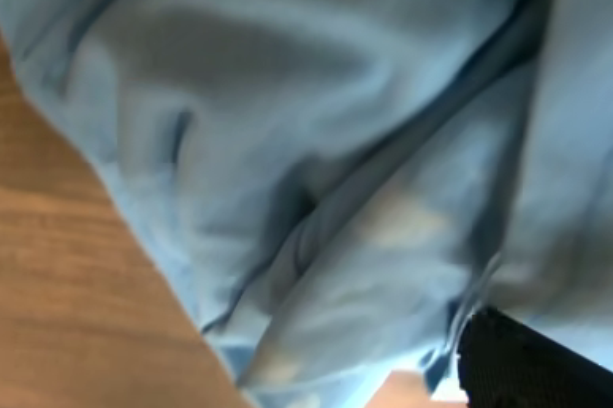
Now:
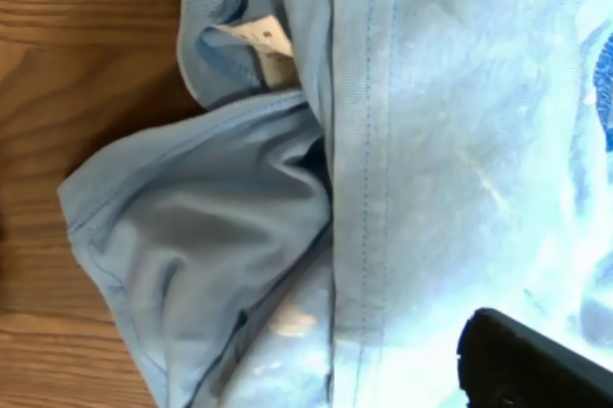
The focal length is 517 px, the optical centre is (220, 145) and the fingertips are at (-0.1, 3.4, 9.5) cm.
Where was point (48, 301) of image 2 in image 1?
[20, 171]
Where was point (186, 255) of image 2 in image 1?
[201, 102]
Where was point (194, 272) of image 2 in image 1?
[217, 132]
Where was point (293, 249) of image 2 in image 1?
[416, 83]
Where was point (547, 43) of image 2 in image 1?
out of view
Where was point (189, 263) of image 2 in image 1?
[208, 116]
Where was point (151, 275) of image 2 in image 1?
[147, 135]
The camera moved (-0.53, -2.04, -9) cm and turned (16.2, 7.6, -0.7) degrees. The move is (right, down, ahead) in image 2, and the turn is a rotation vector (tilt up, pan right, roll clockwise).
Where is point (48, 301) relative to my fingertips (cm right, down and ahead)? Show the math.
Match in image 1: (20, 171)
Lens distortion: small
With the camera's turn undone = (20, 171) rotated by (-16.2, -7.6, 0.7) degrees = (-80, 328)
Parallax in x = -80 - 48 = -128 px
Pixels from centre = -80 - 220 = -300 px
Depth = (focal length * move right - pixels from centre * move ahead) / parallax = (517 * (-0.53) - (-300) * (-9)) / (-128) = (-274.01 - 2700) / (-128) = -2974.01 / (-128) = 23.2 cm
Right of the camera = (x - centre x) * depth / focal length = (48 - 220) * 23.2 / 517 = -7.7 cm
Down from the camera = (y - centre y) * depth / focal length = (301 - 145) * 23.2 / 517 = 7.0 cm
From the fingertips = (right, down, depth) - fingertips = (-7.7, 7.0, 23.2) - (-0.1, 3.4, 9.5) = (-7.6, 3.6, 13.7) cm
Would the fingertips close on that exact spot? no
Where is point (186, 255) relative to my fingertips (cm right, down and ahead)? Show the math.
Match in image 1: (201, 102)
Lens distortion: small
With the camera's turn undone = (201, 102) rotated by (-16.2, -7.6, 0.7) degrees = (130, 250)
Parallax in x = 130 - 186 = -56 px
Pixels from centre = 130 - 220 = -90 px
Depth = (focal length * move right - pixels from centre * move ahead) / parallax = (517 * (-0.53) - (-90) * (-9)) / (-56) = (-274.01 - 810) / (-56) = -1084.01 / (-56) = 19.4 cm
Right of the camera = (x - centre x) * depth / focal length = (186 - 220) * 19.4 / 517 = -1.3 cm
Down from the camera = (y - centre y) * depth / focal length = (255 - 145) * 19.4 / 517 = 4.1 cm
From the fingertips = (right, down, depth) - fingertips = (-1.3, 4.1, 19.4) - (-0.1, 3.4, 9.5) = (-1.2, 0.7, 9.9) cm
Would the fingertips close on that exact spot? no
